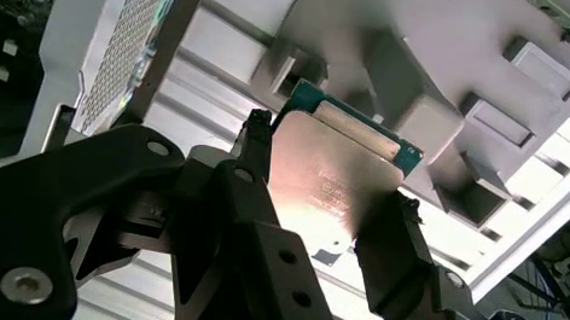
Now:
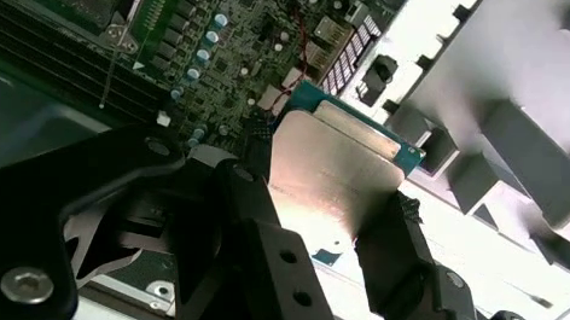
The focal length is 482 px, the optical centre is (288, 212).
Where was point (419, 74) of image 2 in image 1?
[293, 2]
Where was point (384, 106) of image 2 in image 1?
[259, 39]
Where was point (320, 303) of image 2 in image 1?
on the gripper
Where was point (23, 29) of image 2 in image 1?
out of view
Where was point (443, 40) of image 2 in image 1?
out of view
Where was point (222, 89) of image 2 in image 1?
hidden
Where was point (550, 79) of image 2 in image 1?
[431, 5]
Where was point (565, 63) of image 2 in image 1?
out of view
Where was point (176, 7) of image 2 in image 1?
out of view
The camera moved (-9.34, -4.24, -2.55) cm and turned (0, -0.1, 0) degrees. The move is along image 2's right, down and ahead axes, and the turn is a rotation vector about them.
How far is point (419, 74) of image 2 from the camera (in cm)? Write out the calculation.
In image 1: (293, 2)
Lens distortion: small
Without the rotation = (293, 2) rotated by (0, 0.1, 0) degrees = (294, 2)
Disparity in x = 294 - 419 = -125 px
Pixels from centre = 294 - 288 = 6 px
Depth = (focal length × move right - pixels from centre × move ahead) / disparity = (482 × (-9.34) - 6 × (-2.55)) / (-125) = (-4501.88 - (-15.3)) / (-125) = -4486.58 / (-125) = 35.9 cm
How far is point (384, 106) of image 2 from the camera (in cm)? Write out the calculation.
In image 1: (259, 39)
Lens distortion: small
Without the rotation = (259, 39) rotated by (0, 0.1, 0) degrees = (260, 39)
Disparity in x = 260 - 384 = -124 px
Pixels from centre = 260 - 288 = -28 px
Depth = (focal length × move right - pixels from centre × move ahead) / disparity = (482 × (-9.34) - (-28) × (-2.55)) / (-124) = (-4501.88 - 71.4) / (-124) = -4573.28 / (-124) = 36.9 cm
